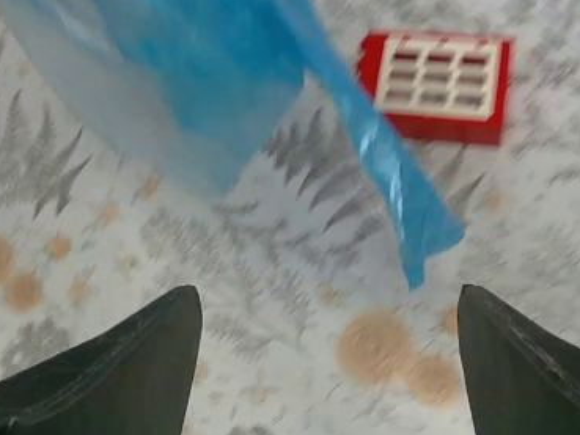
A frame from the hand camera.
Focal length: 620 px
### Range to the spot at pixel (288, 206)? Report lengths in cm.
42.2 cm

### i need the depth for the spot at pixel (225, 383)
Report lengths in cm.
39.5 cm

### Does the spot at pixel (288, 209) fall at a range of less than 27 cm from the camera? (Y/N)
N

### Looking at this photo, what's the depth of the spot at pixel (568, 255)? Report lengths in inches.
14.4 in

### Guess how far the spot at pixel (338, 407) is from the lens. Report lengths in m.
0.373 m

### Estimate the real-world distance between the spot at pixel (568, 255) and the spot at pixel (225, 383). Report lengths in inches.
9.0 in

